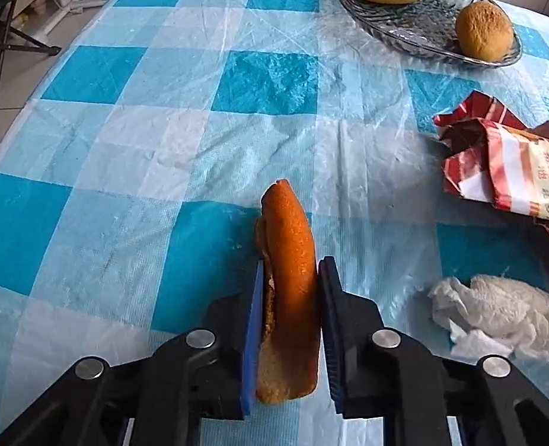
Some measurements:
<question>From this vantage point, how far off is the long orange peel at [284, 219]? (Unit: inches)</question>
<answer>Looks like 4.8 inches.</answer>
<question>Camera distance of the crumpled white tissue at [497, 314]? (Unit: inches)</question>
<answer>The depth is 4.2 inches.</answer>
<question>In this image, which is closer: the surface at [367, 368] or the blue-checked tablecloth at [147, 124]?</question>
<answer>The surface at [367, 368] is closest.</answer>
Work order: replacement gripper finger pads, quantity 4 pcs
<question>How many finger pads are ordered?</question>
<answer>4 pcs</answer>
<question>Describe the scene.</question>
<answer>A dark gripper reaches over a table covered with a blue and white checked cloth, with a long orange strip between its fingers. A crumpled red and white wrapper and a crumpled white tissue lie on the right. A patterned dish holding round yellowish-brown items is at the top right.</answer>
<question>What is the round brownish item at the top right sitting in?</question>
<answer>A patterned, glassy-looking dish</answer>
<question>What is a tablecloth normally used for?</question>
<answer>It covers a table to protect or decorate it.</answer>
